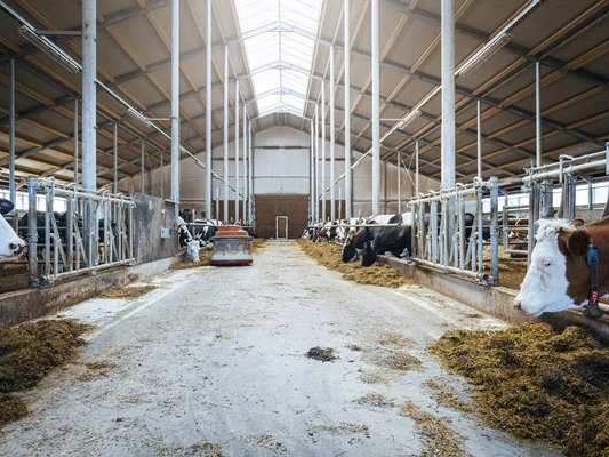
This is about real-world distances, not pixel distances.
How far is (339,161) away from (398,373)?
95.0 ft

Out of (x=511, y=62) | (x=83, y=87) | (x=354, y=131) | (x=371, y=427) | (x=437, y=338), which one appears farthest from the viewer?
(x=354, y=131)

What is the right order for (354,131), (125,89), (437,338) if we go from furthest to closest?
(354,131), (125,89), (437,338)

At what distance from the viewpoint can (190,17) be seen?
13656 millimetres

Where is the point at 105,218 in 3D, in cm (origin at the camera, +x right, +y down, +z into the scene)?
(-302, -15, 602)

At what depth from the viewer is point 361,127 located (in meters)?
26.1

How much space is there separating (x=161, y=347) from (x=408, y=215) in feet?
25.8

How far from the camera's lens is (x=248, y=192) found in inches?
1158

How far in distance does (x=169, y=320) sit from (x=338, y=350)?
1918 millimetres

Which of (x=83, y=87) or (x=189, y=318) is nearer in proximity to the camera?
(x=189, y=318)

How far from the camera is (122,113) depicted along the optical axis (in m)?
19.1

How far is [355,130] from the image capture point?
2720 cm

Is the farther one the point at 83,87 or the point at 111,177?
the point at 111,177

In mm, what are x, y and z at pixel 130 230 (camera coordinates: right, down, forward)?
(-3155, 32, 7230)

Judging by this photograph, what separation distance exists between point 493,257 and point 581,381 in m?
2.47

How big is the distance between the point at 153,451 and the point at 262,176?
1192 inches

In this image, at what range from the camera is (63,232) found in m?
7.46

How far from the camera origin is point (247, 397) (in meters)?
2.27

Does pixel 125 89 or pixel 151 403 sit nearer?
pixel 151 403

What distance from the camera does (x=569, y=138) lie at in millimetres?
18121

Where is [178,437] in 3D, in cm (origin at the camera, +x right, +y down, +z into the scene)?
(-57, 95, 183)

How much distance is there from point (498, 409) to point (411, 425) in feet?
1.67

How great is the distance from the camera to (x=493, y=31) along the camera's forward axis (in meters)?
11.6
